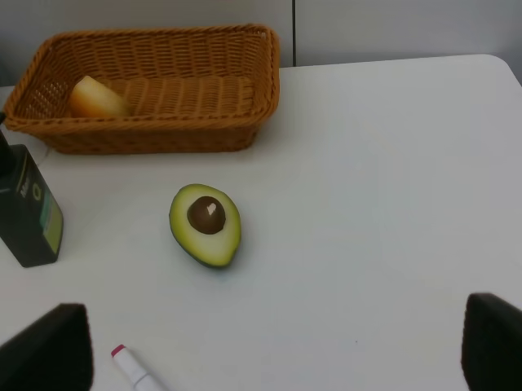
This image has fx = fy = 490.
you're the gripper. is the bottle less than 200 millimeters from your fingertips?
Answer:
nope
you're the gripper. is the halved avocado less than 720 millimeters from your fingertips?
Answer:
yep
